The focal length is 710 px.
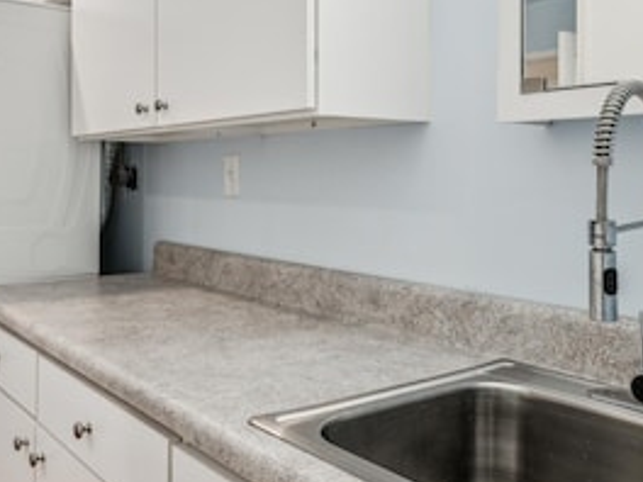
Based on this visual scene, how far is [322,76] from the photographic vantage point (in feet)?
4.11

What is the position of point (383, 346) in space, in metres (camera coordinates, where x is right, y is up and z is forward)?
(0.11, -0.19, 1.36)

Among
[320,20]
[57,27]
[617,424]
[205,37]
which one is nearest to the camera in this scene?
[617,424]

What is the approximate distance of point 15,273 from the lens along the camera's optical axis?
2131 millimetres

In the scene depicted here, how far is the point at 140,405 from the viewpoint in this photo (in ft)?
3.56

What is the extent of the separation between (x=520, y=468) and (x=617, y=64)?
637 millimetres

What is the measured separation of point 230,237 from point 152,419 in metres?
0.98

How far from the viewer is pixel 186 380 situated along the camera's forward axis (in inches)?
43.7

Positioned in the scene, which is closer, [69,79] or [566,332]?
[566,332]

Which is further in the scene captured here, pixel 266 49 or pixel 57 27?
pixel 57 27

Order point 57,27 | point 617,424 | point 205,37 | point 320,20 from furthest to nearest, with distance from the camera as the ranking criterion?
point 57,27 > point 205,37 > point 320,20 > point 617,424

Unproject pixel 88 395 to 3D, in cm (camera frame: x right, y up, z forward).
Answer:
(-42, -27, 126)

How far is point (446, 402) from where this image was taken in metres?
1.12

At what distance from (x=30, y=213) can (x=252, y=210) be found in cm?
74

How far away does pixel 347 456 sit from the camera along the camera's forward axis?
832 millimetres

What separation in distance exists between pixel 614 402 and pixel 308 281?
0.80m

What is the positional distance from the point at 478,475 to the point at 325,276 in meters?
0.62

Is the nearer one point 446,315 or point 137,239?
point 446,315

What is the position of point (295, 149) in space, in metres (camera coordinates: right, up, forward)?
(-0.07, 0.24, 1.78)

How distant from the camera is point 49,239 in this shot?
7.20 feet

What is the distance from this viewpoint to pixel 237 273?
6.26 ft

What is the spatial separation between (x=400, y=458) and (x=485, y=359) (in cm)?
30

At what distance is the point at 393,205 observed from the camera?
1.52 meters
